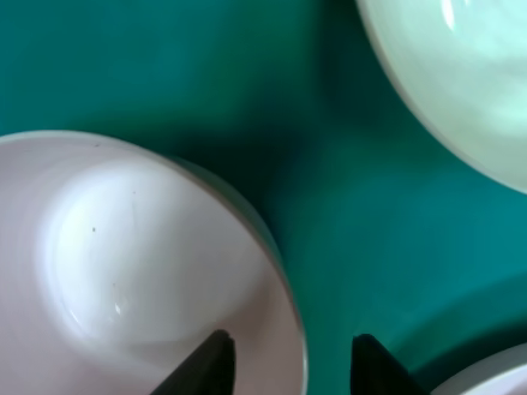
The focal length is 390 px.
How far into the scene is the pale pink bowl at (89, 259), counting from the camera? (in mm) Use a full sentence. Along the camera's viewing axis, the pale pink bowl at (89, 259) is 146 millimetres out.
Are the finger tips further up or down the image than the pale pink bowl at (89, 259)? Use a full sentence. The finger tips are further down in the image.
